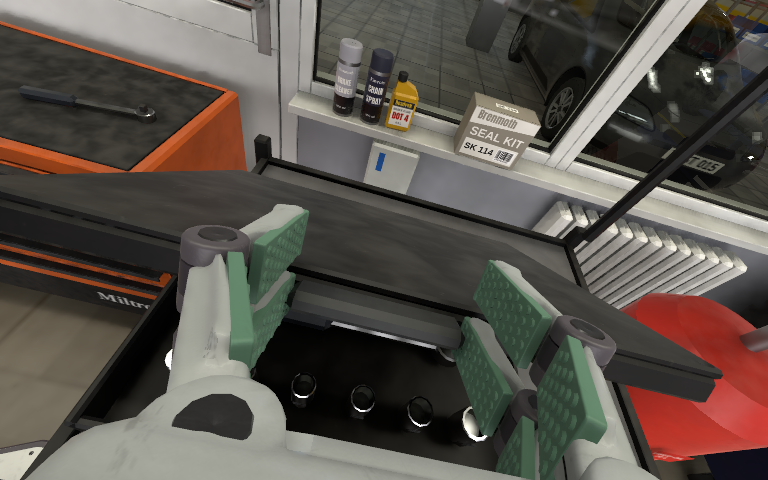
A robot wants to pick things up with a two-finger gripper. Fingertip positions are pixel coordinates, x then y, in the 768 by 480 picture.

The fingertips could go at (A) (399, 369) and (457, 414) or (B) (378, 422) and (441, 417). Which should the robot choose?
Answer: B

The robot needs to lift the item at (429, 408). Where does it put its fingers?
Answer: [[397, 395], [424, 441]]

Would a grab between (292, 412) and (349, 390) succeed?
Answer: No

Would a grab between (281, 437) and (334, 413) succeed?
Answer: No

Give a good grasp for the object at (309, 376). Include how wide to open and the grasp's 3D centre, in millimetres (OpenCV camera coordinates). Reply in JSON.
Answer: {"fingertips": [[279, 393], [324, 396]], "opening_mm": 43, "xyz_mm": [-78, 149, 291]}

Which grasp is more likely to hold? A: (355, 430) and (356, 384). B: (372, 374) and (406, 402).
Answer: A

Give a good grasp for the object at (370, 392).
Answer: [[340, 391], [375, 422]]

